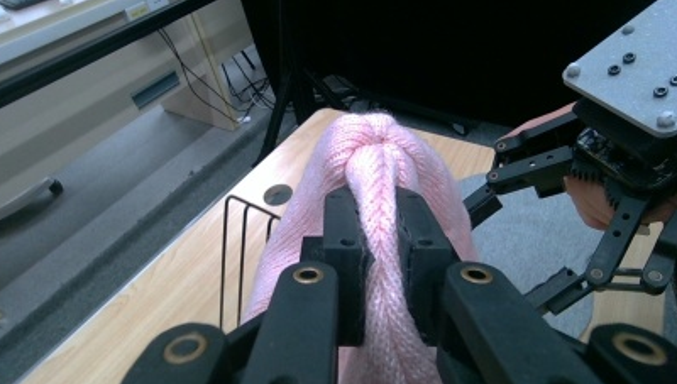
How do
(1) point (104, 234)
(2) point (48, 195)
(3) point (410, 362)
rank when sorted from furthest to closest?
(2) point (48, 195)
(1) point (104, 234)
(3) point (410, 362)

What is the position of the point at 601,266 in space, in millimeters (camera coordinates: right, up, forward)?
(134, -38, 186)

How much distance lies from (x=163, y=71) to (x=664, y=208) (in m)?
1.599

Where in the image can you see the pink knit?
(381,197)

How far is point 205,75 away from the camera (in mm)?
1623

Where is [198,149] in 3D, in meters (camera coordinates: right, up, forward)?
(-0.669, 0.203, 1.751)

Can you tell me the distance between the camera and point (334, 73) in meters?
1.826

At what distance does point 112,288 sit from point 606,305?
4.491 feet

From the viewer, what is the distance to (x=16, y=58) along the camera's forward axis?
1.031 metres

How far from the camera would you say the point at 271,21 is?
4.640 ft

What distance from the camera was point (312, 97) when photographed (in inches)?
66.36

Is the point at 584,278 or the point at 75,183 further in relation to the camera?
the point at 75,183

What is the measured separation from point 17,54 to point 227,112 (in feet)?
2.745

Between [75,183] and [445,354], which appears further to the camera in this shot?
[75,183]

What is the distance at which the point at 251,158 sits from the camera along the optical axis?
1658 mm

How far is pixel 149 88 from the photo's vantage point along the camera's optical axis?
1424 millimetres

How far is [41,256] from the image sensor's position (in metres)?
1.386

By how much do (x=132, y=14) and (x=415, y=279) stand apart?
4.972 ft
